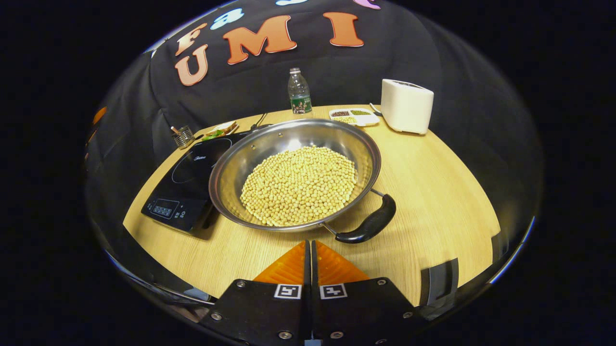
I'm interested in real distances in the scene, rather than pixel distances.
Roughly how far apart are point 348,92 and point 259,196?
2.243 feet

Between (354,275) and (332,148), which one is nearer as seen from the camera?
(354,275)

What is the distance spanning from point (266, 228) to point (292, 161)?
181 millimetres

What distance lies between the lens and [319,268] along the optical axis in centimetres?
9.4

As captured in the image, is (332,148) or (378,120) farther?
(378,120)

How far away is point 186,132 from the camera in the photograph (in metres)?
0.533

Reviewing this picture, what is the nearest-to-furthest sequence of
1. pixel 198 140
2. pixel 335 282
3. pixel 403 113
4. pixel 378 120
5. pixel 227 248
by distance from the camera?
pixel 335 282 < pixel 227 248 < pixel 403 113 < pixel 378 120 < pixel 198 140

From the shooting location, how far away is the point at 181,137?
1.665 feet

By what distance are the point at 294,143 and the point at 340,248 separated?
24.0 cm

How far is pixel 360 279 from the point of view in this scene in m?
0.076

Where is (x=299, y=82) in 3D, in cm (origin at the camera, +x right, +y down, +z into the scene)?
(-2.6, -29.2, 34.6)

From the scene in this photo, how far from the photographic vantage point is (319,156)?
285 millimetres

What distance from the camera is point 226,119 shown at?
74.1cm

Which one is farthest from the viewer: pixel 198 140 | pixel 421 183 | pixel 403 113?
pixel 198 140

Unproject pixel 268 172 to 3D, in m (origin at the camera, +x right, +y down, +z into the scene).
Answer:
(-0.075, -0.009, 0.282)

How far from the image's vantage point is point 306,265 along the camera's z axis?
9.8 cm

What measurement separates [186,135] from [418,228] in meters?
0.878

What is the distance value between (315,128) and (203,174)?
0.258 m

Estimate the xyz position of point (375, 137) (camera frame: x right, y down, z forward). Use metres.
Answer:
(0.173, -0.115, 0.360)

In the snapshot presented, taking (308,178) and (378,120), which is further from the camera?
(378,120)

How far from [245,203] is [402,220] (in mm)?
240

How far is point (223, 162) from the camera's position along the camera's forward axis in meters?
0.239

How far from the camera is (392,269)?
13.0cm
